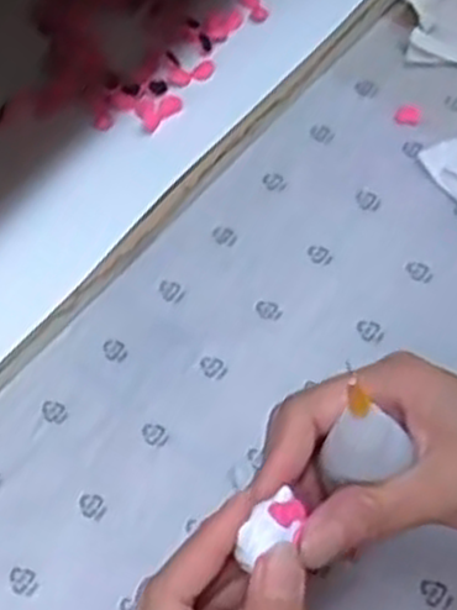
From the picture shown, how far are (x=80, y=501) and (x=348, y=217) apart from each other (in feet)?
0.604

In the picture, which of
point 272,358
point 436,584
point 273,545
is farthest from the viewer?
point 272,358

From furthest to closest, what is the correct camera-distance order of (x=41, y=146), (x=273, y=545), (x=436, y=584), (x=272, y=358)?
(x=41, y=146)
(x=272, y=358)
(x=436, y=584)
(x=273, y=545)

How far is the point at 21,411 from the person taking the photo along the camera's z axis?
16.27 inches

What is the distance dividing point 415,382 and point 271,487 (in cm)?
5.9

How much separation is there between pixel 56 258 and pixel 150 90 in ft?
0.335

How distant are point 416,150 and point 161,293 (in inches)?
5.86

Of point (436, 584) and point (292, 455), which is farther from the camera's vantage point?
point (436, 584)

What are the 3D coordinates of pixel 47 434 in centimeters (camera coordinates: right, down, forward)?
(-7.8, 5.5, 40.9)

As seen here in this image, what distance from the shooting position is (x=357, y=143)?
48.2 centimetres

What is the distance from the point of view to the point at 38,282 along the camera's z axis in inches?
17.39

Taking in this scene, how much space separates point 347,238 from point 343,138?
6.0 centimetres

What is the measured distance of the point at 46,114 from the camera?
18.83 inches

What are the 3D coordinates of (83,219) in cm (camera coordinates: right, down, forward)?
(-6.9, -4.1, 45.4)

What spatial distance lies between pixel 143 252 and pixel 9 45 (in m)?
0.148

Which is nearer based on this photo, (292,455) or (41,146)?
(292,455)

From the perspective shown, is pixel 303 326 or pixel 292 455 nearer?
pixel 292 455

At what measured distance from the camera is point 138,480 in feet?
1.303

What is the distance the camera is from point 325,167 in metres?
0.475

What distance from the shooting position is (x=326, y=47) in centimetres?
51.2

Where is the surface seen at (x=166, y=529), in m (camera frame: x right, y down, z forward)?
(-0.025, 0.089, 0.385)

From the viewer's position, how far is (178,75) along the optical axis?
48.4 cm

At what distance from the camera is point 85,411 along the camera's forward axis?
41.3cm
